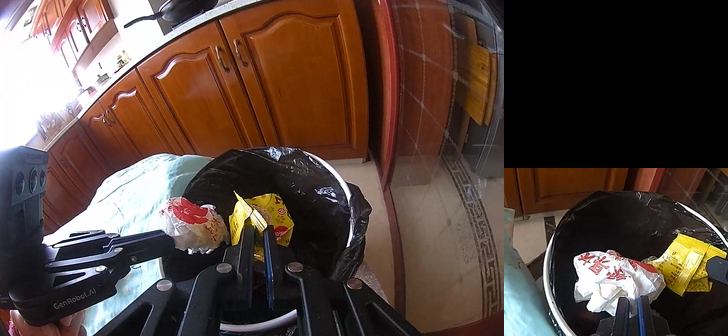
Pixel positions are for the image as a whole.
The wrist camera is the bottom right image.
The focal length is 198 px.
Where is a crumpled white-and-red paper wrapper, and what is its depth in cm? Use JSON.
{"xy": [615, 280], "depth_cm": 12.1}
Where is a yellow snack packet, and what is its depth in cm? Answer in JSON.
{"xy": [687, 265], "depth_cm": 15.7}
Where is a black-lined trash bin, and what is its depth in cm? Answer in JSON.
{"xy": [704, 226], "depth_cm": 23.7}
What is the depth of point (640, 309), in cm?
10.4
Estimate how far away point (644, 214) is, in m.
0.24
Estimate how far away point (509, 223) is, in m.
0.26
